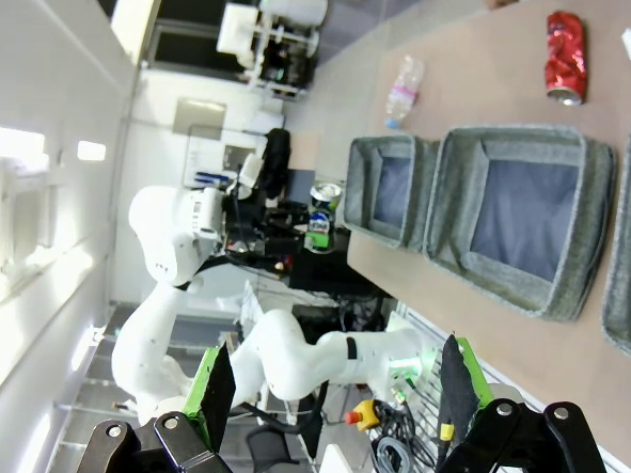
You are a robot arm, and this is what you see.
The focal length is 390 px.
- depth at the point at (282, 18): 4.56 m.
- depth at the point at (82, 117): 3.43 m.
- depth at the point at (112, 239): 5.75 m.
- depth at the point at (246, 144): 5.99 m.
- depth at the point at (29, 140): 2.26 m.
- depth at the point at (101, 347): 4.38 m.
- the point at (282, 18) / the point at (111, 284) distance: 4.81 m.
